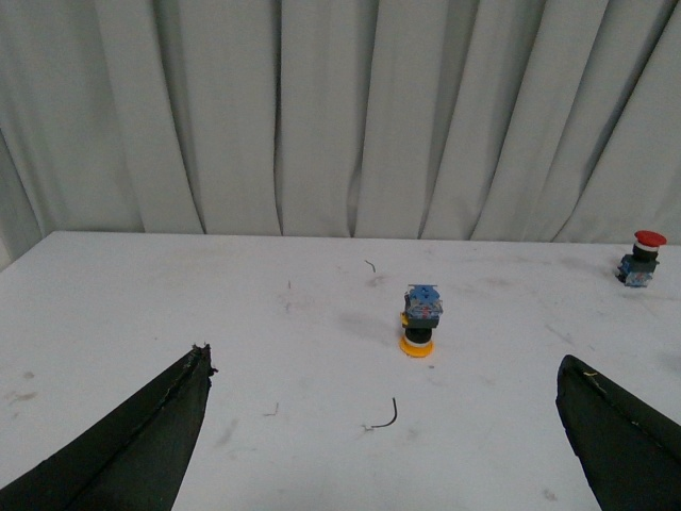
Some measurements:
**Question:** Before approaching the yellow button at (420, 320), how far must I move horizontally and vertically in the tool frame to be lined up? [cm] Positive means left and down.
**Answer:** [-7.6, 20.8]

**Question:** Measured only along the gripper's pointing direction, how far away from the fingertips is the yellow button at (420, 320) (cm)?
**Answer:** 27.8

